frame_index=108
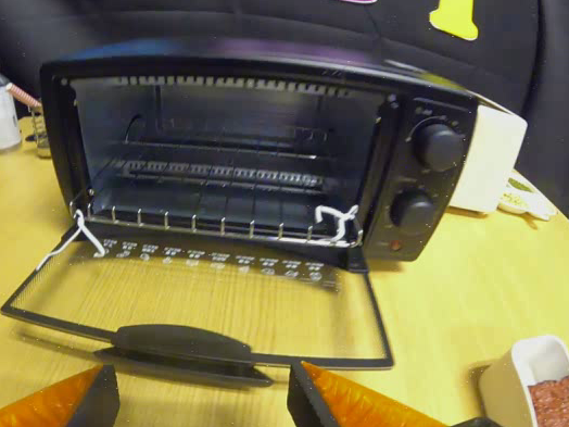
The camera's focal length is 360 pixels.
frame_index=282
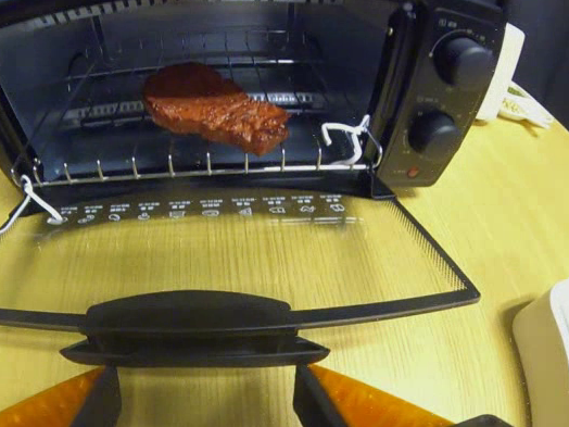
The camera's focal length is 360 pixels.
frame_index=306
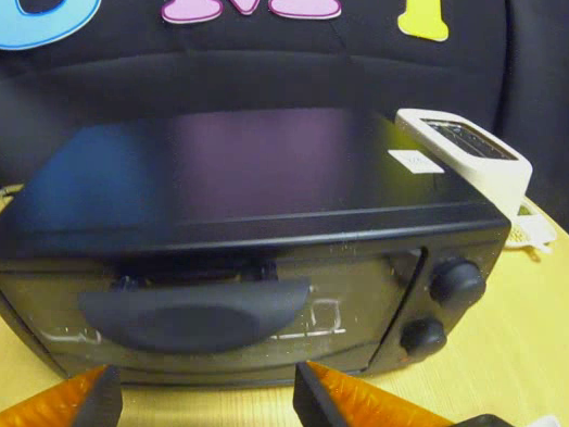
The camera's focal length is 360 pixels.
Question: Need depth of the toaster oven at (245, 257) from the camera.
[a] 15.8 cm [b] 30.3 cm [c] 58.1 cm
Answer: a

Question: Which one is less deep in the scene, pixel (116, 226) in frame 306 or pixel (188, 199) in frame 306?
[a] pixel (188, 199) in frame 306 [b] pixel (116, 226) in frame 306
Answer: b

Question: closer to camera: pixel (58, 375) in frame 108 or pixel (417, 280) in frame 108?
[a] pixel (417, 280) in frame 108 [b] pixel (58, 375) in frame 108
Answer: b

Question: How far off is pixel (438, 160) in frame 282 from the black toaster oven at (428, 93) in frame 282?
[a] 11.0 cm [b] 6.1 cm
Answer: b

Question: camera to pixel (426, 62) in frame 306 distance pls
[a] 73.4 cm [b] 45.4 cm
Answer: a

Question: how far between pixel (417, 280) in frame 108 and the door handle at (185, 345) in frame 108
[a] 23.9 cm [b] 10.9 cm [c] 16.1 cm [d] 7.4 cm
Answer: a

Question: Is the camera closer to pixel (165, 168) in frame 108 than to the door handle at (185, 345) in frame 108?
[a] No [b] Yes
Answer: a

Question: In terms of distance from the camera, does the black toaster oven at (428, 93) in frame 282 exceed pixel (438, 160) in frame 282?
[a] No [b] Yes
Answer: a

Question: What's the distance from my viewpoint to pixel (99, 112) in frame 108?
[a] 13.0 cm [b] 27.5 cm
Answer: b

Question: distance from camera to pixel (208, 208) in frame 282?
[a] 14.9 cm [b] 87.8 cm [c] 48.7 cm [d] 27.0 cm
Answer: d

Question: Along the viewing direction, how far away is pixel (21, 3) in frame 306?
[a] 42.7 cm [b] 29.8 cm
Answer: a

